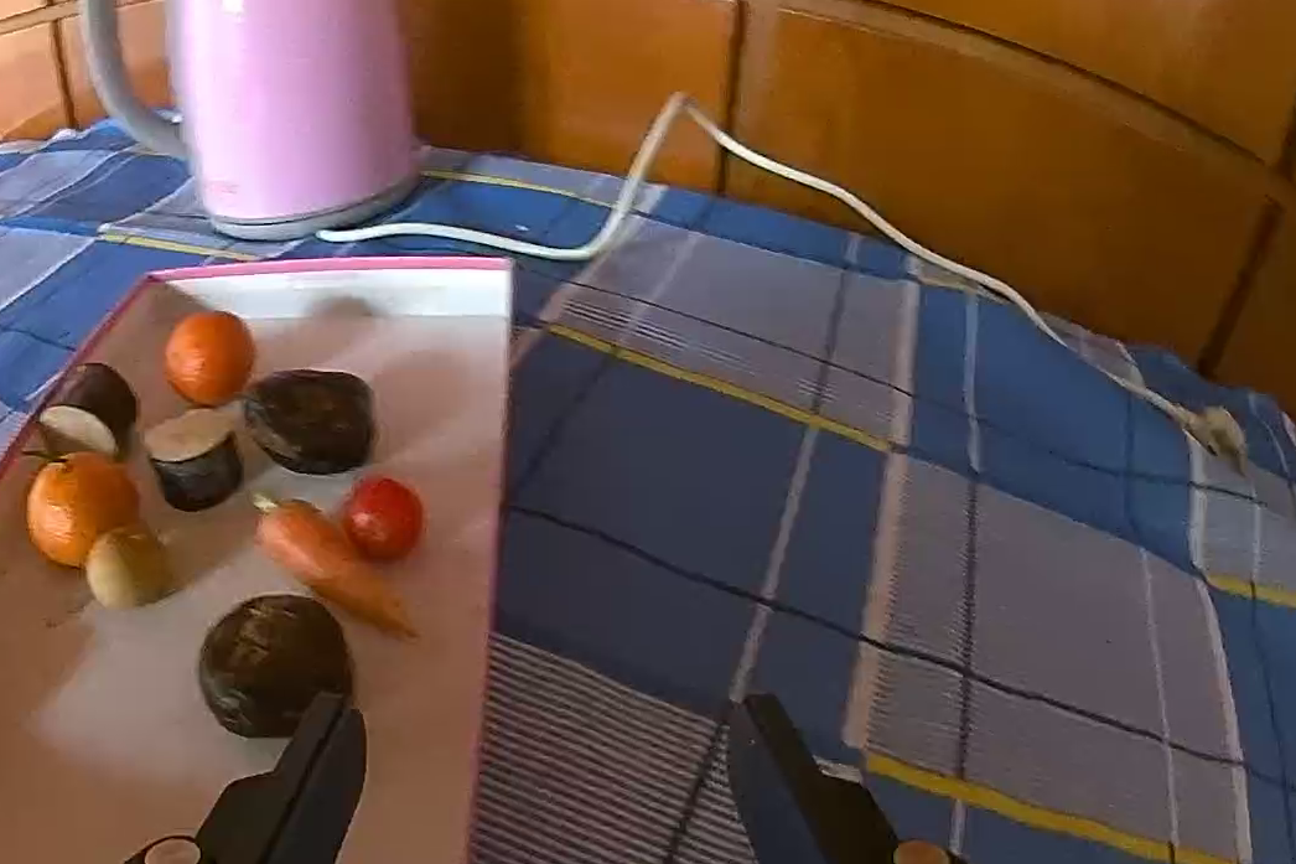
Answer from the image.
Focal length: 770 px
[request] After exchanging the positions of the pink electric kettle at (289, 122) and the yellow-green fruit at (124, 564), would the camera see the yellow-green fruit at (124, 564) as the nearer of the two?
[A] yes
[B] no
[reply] [B]
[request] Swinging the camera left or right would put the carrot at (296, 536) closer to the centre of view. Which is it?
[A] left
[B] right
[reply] [A]
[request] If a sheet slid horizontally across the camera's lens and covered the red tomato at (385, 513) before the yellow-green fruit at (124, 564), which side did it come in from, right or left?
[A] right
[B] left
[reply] [A]
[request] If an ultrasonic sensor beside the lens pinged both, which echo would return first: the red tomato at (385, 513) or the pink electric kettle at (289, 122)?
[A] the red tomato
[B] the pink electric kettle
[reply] [A]
